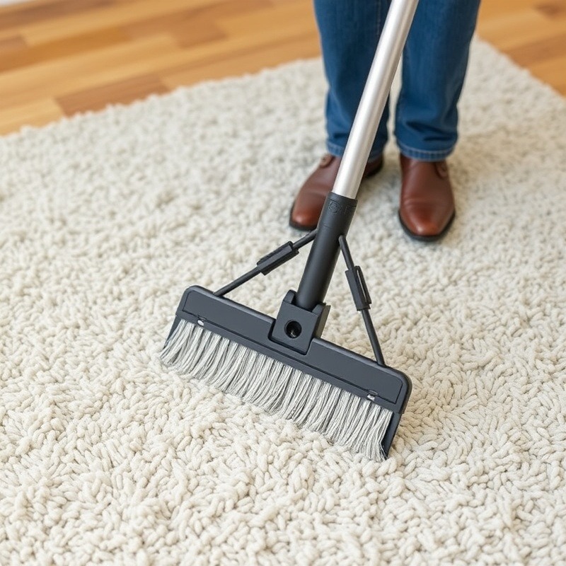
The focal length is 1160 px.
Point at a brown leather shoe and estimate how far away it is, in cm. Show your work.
Location: (320, 191)
Edges: (289, 221), (380, 155)
Span in pixels = √((380 − 289)² + (221 − 155)²) = 112 px
Physical span ≈ 20.4 cm
Depth = focal length × physical span / span in pixels = 1160 × 20.4 / 112 = 211.3 cm
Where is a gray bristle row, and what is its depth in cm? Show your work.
Location: (278, 388)
Edges: (170, 339), (384, 435)
Span in pixels = √((384 − 170)² + (435 − 339)²) = 235 px
Physical span ≈ 35.0 cm
Depth = focal length × physical span / span in pixels = 1160 × 35.0 / 235 = 172.8 cm
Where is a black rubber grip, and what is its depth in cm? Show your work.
Location: (324, 250)
Edges: (305, 308), (342, 197)
Span in pixels = √((342 − 305)² + (308 − 197)²) = 117 px
Physical span ≈ 17.1 cm
Depth = focal length × physical span / span in pixels = 1160 × 17.1 / 117 = 169.5 cm
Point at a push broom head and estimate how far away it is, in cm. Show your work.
Location: (289, 369)
Edges: (176, 318), (397, 420)
Span in pixels = √((397 − 176)² + (420 − 318)²) = 243 px
Physical span ≈ 35.8 cm
Depth = focal length × physical span / span in pixels = 1160 × 35.8 / 243 = 170.9 cm
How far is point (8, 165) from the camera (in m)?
2.225
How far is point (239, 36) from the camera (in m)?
2.692
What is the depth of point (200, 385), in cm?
179.4
